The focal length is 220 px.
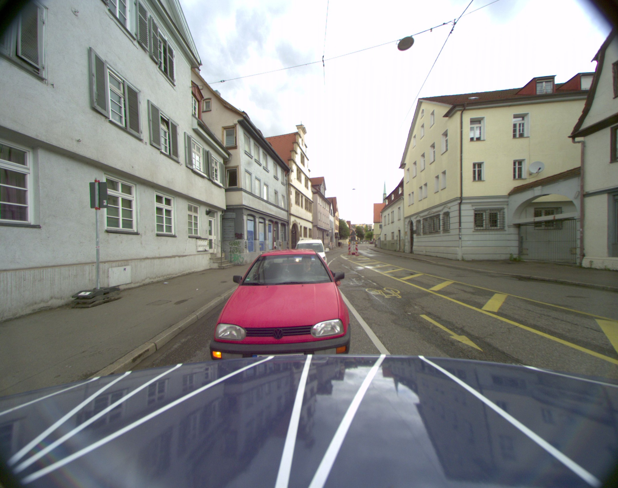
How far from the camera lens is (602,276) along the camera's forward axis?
29.0 feet

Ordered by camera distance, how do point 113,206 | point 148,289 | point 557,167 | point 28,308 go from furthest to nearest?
point 557,167, point 148,289, point 113,206, point 28,308

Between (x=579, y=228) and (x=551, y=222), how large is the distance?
6.18ft

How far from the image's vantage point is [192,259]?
1026cm

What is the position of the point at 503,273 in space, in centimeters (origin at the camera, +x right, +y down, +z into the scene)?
(952, 135, 1069)

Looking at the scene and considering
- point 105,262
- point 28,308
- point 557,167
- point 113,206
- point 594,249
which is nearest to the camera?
point 28,308

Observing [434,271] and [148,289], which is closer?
[148,289]

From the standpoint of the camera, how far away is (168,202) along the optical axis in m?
8.93

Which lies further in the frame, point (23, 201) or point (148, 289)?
point (148, 289)

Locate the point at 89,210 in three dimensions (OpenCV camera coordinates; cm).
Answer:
(-528, -87, 518)

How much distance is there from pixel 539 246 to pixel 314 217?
27.7 meters

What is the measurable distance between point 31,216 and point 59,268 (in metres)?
1.21

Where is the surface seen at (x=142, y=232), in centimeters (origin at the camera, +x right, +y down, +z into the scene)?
(-577, -48, 746)

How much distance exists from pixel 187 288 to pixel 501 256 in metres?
19.2

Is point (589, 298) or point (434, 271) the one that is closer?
point (589, 298)

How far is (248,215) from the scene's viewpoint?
14.9m

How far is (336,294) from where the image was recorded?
3822 millimetres

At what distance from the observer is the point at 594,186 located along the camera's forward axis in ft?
33.2

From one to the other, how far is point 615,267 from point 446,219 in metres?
8.85

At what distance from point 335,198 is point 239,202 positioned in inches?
2013

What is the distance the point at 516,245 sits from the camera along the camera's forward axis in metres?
14.8

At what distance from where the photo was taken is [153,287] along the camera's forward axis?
769 centimetres

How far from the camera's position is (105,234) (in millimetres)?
6192
